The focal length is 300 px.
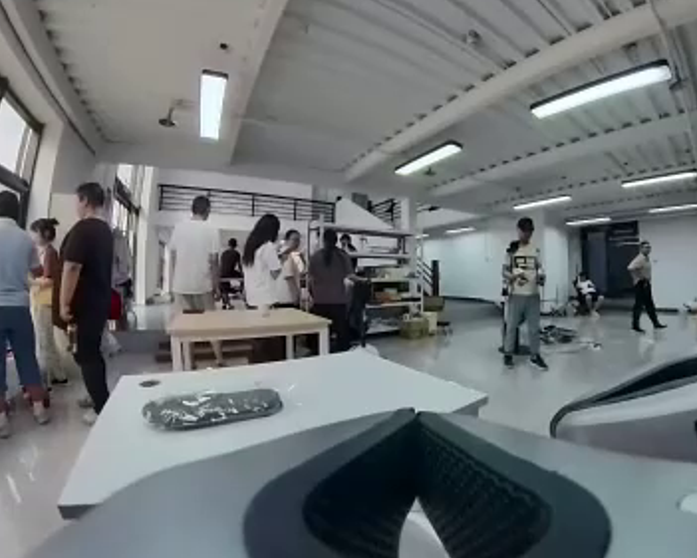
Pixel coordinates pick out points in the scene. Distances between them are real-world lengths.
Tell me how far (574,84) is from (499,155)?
1.99 metres

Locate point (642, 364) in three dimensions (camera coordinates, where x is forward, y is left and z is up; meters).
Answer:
(2.481, -3.466, -1.100)

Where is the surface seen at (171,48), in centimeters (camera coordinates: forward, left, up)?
(205.3, 159.3, 190.5)

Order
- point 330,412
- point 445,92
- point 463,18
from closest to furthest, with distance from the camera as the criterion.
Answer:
point 330,412
point 463,18
point 445,92

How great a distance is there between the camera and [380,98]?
2870mm

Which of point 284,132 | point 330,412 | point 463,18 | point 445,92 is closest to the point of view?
point 330,412

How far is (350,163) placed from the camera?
4877 mm

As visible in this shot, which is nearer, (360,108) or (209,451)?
(209,451)

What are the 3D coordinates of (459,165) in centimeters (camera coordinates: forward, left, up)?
(461.8, -183.6, 193.8)

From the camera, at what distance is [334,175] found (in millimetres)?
5253

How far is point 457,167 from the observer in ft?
15.34

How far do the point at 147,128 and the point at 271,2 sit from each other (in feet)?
9.35

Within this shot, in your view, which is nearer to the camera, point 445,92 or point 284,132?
point 445,92

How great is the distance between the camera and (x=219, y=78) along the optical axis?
79.26 inches

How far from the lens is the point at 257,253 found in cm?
288.0

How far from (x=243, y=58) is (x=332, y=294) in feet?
8.22

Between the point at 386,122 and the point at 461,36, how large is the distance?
1.60m

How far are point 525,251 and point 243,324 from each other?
10.065 ft

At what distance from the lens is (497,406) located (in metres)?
2.26

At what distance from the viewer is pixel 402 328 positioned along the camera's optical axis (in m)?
5.11

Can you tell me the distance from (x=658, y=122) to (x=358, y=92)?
11.673 feet

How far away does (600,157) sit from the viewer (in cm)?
344.3

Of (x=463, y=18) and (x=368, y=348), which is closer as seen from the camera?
(x=463, y=18)
